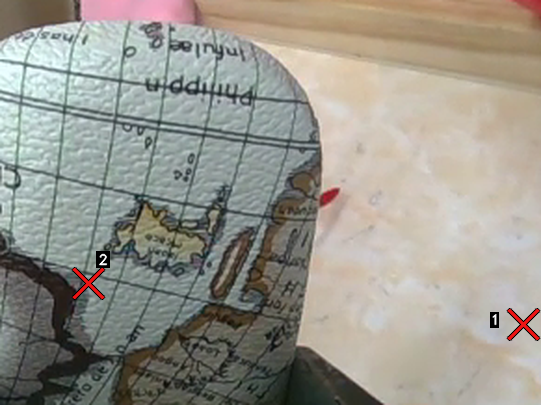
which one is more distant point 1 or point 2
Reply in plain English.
Point 1 lies farther out.

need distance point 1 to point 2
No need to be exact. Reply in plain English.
I get 32 centimetres.

